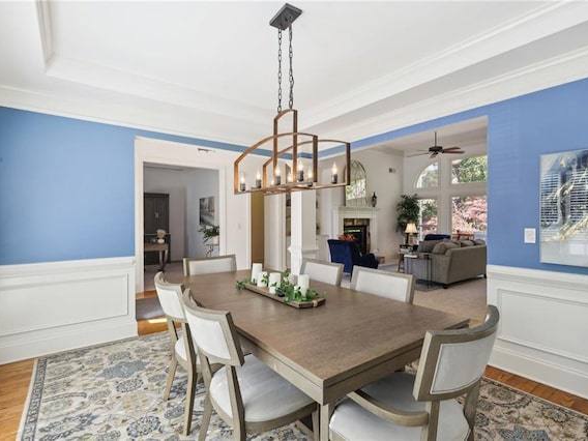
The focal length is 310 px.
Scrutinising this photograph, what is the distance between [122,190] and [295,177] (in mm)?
2286

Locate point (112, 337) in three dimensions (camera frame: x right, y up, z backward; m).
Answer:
(-1.90, -1.23, -3.29)

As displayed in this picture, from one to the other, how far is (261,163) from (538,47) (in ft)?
13.7

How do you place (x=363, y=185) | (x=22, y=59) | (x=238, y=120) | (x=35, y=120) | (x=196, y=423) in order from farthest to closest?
(x=363, y=185), (x=238, y=120), (x=35, y=120), (x=22, y=59), (x=196, y=423)

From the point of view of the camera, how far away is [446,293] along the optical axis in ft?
16.9

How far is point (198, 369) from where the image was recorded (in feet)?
6.30

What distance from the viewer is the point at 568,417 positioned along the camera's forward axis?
1995mm

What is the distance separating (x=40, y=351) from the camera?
294 centimetres

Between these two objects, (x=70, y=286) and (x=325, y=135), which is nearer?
(x=70, y=286)

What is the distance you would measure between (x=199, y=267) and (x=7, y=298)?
168cm

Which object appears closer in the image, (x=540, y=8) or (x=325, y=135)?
(x=540, y=8)

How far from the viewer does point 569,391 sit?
2277mm

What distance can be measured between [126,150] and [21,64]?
114 cm

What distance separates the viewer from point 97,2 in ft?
6.30

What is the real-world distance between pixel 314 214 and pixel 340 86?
93.2 inches

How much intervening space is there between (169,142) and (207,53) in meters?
1.54

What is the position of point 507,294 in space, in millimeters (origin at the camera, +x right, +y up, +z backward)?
(1787, -619, -2616)

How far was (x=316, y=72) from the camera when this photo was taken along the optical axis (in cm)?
289

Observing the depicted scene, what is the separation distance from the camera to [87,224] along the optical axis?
320 cm

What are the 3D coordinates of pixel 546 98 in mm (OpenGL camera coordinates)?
(1943, 938, -2412)

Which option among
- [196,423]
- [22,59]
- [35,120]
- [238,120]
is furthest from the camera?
[238,120]

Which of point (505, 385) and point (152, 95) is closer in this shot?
point (505, 385)

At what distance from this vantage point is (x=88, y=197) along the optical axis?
3.20 m
